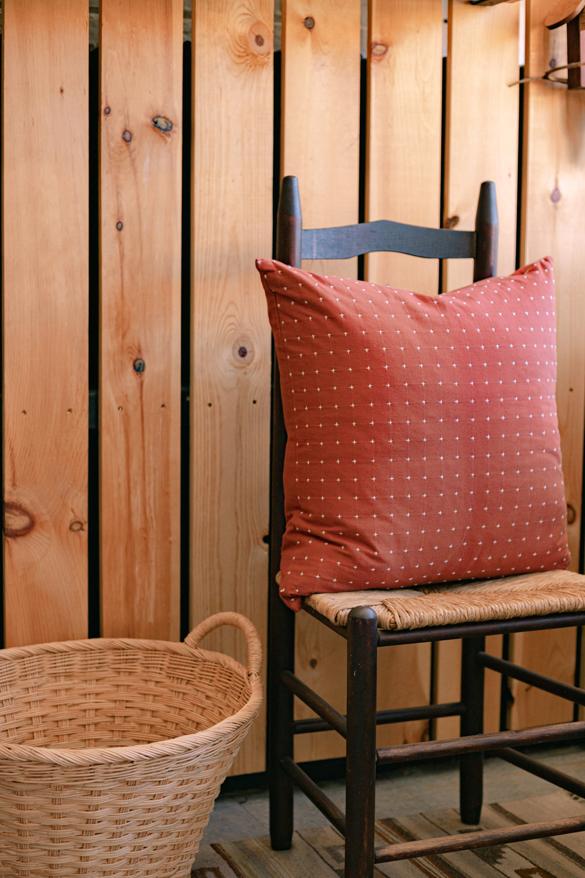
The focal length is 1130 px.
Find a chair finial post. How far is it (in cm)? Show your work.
Position in the image: (486, 233)
Edge pixels: (482, 279), (488, 182)
Span in the image = sqrt((488 - 482)^2 + (279 - 182)^2) = 97 px
Actual span ≈ 17.3 cm
Depth = focal length * actual span / span in the image = 1130 * 17.3 / 97 = 201.5 cm
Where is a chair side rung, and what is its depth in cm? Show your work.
Position in the image: (315, 794)
Edge pixels: (284, 758), (344, 833)
Span in the image = sqrt((344 - 284)^2 + (833 - 758)^2) = 96 px
Actual span ≈ 15.0 cm
Depth = focal length * actual span / span in the image = 1130 * 15.0 / 96 = 176.6 cm
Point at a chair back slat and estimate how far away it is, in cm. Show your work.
Position in the image: (386, 240)
Edge pixels: (300, 240), (474, 242)
Span in the image = sqrt((474 - 300)^2 + (242 - 240)^2) = 174 px
Actual span ≈ 29.8 cm
Depth = focal length * actual span / span in the image = 1130 * 29.8 / 174 = 193.5 cm
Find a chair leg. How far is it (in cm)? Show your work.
Position in the image: (281, 722)
Edge pixels: (277, 595), (281, 850)
Span in the image = sqrt((281 - 277)^2 + (850 - 595)^2) = 255 px
Actual span ≈ 43.2 cm
Depth = focal length * actual span / span in the image = 1130 * 43.2 / 255 = 191.4 cm
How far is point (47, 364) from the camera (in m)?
1.95
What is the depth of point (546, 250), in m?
2.21
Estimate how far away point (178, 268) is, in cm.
200.9
